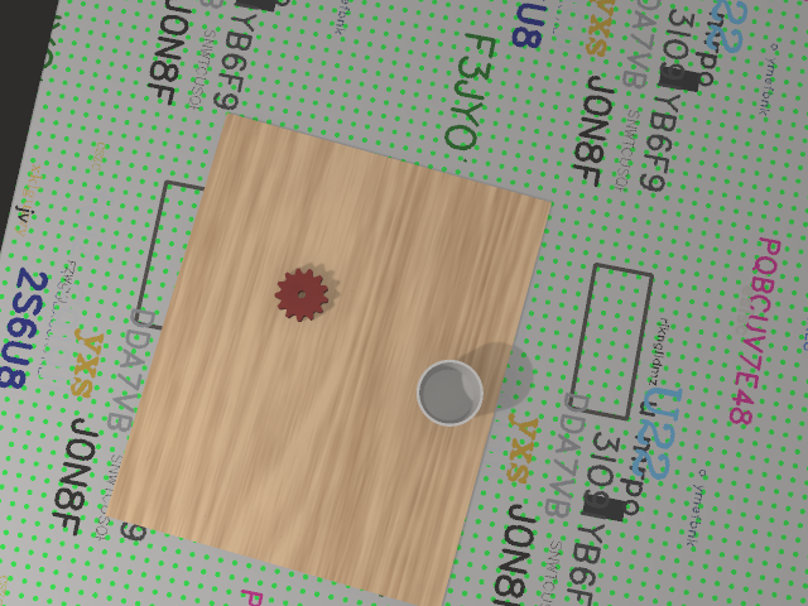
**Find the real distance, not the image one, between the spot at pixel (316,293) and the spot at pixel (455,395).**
roughly 14 cm

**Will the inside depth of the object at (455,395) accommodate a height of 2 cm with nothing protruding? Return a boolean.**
true

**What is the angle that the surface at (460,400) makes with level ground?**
roughly 0°

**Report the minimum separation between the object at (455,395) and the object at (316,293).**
roughly 10 cm

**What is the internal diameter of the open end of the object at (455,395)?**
roughly 5 cm

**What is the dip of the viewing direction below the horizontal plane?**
roughly 83°

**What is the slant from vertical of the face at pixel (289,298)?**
roughly 90°

